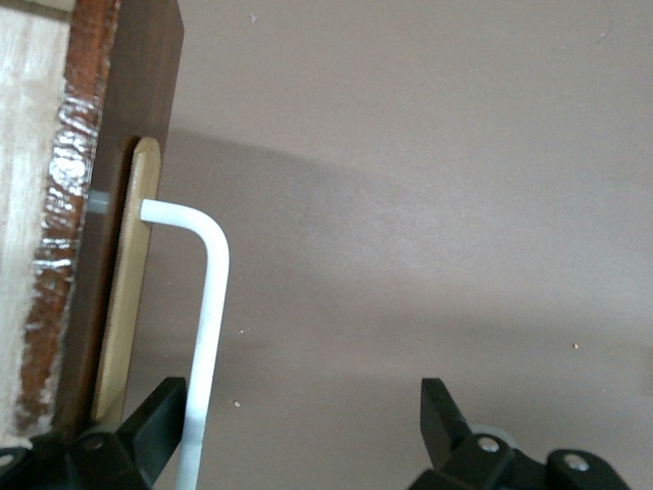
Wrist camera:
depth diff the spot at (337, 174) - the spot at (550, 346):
-0.052 m
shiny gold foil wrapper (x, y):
No shiny gold foil wrapper in view
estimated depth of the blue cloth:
Blue cloth not visible
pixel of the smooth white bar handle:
(210, 306)
